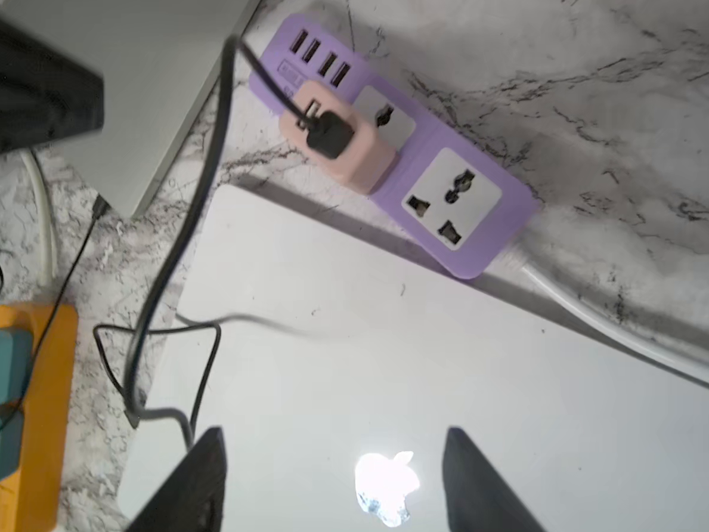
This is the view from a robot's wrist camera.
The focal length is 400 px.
1. sideways + vertical offset from gripper axis to the grey laptop seen at 148,3
Tell me briefly.
Shift it 0.133 m left and 0.093 m up.
2. If the hand keeps moving straight where it points, how far until the fingertips are level with the grey laptop seen at 148,3? Tell me briefly.
Roughly 0.251 m.
